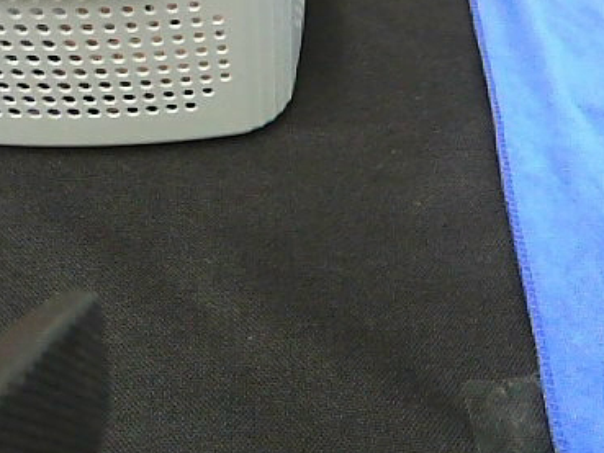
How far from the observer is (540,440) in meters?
0.366

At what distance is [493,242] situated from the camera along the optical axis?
42.8 cm

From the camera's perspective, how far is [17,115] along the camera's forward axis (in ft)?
1.463

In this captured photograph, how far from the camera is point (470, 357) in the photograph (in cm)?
39.1

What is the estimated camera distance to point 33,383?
0.327 ft

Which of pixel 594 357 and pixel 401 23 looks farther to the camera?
pixel 401 23

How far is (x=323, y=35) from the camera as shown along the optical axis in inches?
20.75

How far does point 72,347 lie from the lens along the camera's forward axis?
110mm

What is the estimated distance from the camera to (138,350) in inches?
15.70

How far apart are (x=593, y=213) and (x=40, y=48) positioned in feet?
0.985

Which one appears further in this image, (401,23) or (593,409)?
(401,23)

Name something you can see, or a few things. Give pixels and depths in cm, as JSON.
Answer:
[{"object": "grey basket", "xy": [85, 26], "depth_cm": 39.1}]

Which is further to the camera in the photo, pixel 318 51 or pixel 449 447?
pixel 318 51

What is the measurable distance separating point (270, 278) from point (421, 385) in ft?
0.305

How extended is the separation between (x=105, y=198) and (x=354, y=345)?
0.529 feet

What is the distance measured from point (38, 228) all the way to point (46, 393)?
35.6 cm

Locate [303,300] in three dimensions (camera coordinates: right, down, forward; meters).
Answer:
(0.001, 0.036, 0.411)

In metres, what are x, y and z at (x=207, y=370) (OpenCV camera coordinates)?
(-0.044, 0.066, 0.392)
